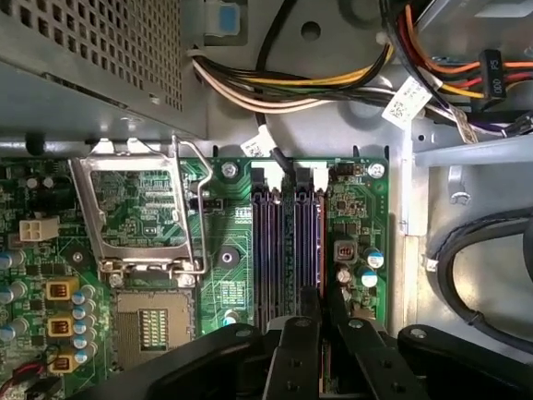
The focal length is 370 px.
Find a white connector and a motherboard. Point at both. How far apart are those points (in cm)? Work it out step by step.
White connector: at (38, 230), depth ≈ 16.9 cm
Motherboard: at (87, 316), depth ≈ 18.0 cm
Difference across the image ≈ 4.7 cm
Depth difference = 18.0 − 16.9 = 1.1 cm
Straight-line distance = √(difference across the image² + depth difference²) = √(4.7² + 1.1²) = 4.8 cm
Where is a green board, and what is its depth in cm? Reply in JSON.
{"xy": [136, 202], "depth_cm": 17.8}
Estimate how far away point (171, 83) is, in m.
0.134
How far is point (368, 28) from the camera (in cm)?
18.4
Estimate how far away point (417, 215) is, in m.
0.186
